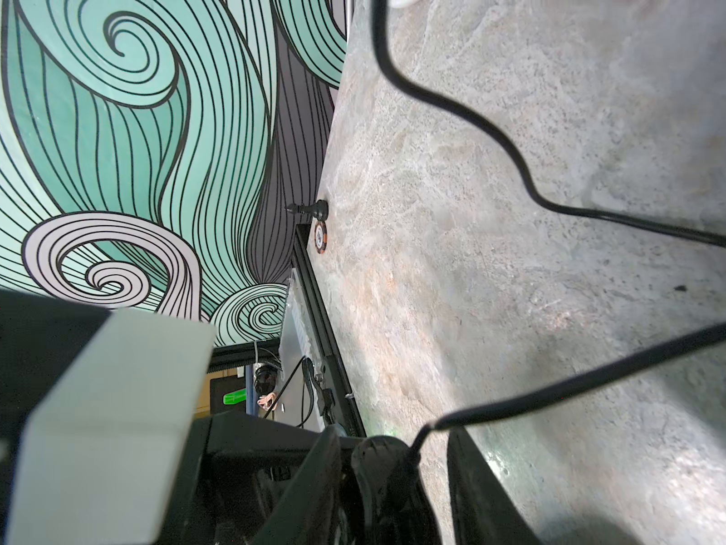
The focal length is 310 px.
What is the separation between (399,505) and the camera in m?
0.10

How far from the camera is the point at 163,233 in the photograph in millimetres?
427

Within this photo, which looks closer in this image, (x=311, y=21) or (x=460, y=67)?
(x=460, y=67)

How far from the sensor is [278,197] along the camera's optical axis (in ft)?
1.43

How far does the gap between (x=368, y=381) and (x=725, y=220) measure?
0.25 metres

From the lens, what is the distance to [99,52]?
293 millimetres

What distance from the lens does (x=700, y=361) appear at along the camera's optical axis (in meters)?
0.08

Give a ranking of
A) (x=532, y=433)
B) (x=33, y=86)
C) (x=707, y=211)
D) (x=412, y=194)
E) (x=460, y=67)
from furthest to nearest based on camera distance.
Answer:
(x=33, y=86), (x=412, y=194), (x=460, y=67), (x=532, y=433), (x=707, y=211)

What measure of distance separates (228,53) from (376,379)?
1.082 feet

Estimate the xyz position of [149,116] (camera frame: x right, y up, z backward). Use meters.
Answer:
(-0.221, 0.151, -0.335)

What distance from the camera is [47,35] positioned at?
27.8cm

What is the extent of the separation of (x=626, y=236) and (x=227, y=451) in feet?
0.53

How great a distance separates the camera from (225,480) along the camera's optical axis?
0.13 meters

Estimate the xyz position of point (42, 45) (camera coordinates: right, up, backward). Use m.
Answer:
(-0.271, 0.180, -0.281)

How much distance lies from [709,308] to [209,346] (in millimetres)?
129

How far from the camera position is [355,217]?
296mm

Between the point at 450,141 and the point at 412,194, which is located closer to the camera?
the point at 450,141

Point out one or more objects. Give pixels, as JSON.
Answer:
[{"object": "cable", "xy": [605, 373]}]
